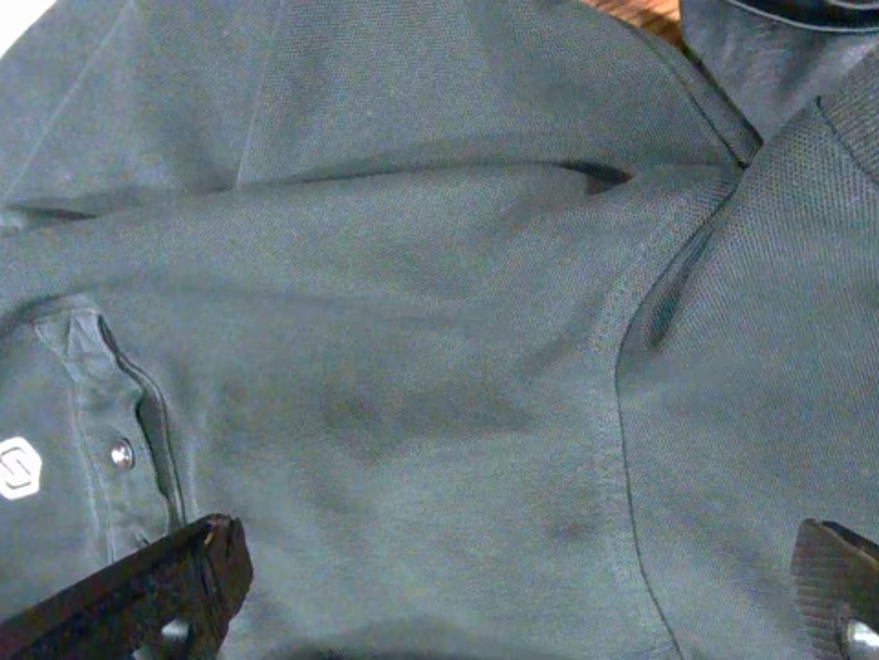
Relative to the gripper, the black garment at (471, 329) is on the left.
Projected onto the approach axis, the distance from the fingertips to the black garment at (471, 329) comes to 97 mm.
